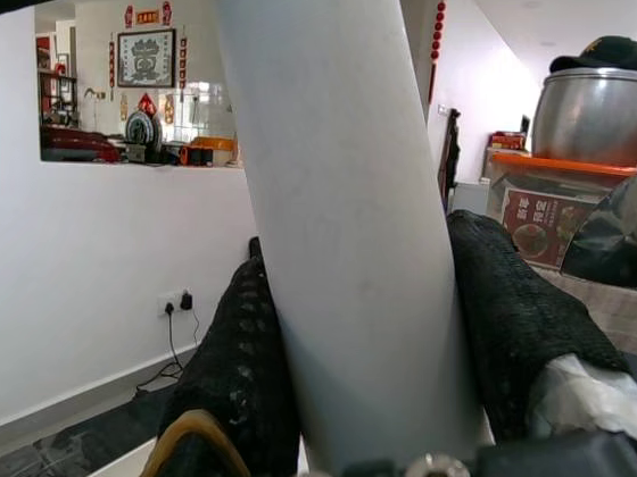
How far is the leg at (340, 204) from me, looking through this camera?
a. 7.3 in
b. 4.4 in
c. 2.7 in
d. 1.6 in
c
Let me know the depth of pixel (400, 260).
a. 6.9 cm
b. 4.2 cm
a
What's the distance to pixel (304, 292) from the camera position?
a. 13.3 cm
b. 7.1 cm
b
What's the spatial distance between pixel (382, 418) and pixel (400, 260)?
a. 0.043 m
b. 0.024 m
b
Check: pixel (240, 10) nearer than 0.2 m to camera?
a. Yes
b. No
a
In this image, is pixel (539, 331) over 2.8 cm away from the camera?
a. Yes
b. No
a
